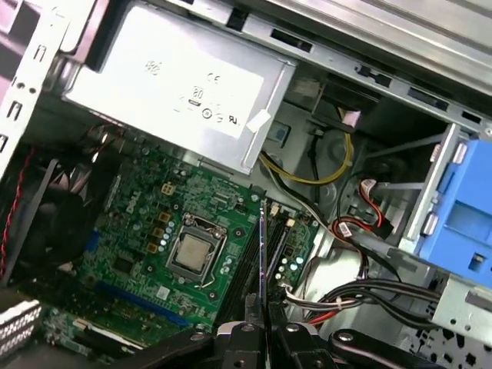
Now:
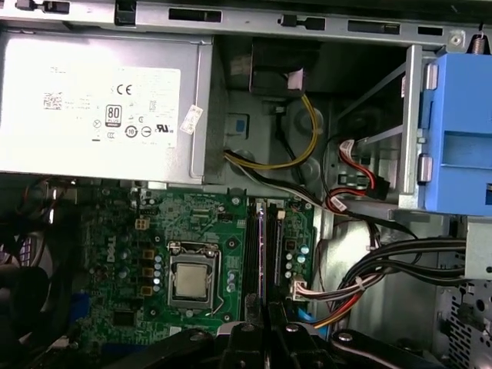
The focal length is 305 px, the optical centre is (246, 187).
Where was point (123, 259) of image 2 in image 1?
[140, 214]
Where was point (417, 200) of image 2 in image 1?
[414, 247]
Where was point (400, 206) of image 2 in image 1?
[400, 247]
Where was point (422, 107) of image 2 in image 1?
[444, 174]
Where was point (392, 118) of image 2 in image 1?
[416, 175]
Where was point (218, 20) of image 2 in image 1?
[308, 50]
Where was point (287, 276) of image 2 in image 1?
[277, 277]
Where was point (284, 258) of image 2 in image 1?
[280, 261]
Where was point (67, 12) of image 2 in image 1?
[191, 3]
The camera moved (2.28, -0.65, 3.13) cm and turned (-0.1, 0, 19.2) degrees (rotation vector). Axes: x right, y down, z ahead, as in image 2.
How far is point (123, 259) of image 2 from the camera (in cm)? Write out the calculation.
Match in image 1: (140, 214)
Lens distortion: small
Without the rotation = (140, 214) rotated by (0.1, 0, -19.2) degrees = (155, 247)
Disparity in x = 155 - 123 = 32 px
Pixels from centre = 155 - 246 = -91 px
Depth = (focal length · move right - pixels from centre · move ahead) / disparity = (305 · 2.28 - (-91) · 3.13) / 32 = (695.4 - (-284.83)) / 32 = 980.23 / 32 = 30.6 cm
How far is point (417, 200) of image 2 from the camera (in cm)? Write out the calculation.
Match in image 1: (414, 247)
Lens distortion: small
Without the rotation = (414, 247) rotated by (0.1, 0, -19.2) degrees = (424, 188)
Disparity in y = 188 - 200 = -12 px
Pixels from centre = 188 - 187 = 1 px
Depth = (focal length · move down - pixels from centre · move ahead) / disparity = (305 · (-0.65) - 1 · 3.13) / (-12) = (-198.25 - 3.13) / (-12) = -201.38 / (-12) = 16.8 cm
